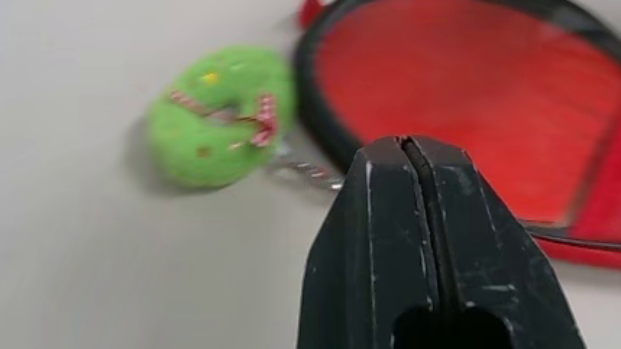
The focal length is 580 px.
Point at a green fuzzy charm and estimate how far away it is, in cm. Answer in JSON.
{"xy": [219, 122], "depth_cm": 24.1}
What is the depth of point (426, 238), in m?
0.07
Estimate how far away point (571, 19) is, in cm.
32.1
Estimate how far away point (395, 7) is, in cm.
31.6
